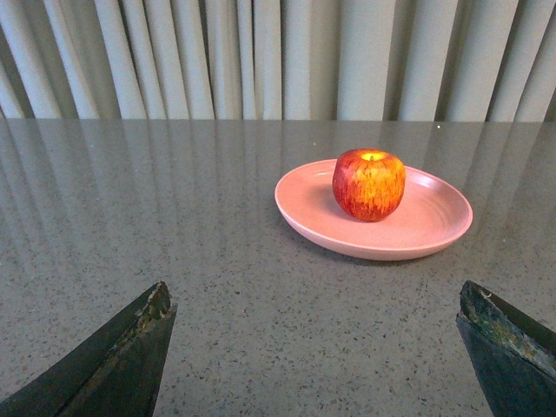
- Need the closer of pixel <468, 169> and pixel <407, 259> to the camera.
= pixel <407, 259>
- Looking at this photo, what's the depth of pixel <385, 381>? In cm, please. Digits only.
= 20.2
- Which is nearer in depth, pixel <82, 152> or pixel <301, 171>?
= pixel <301, 171>
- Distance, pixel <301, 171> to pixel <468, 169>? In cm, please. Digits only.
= 25.9
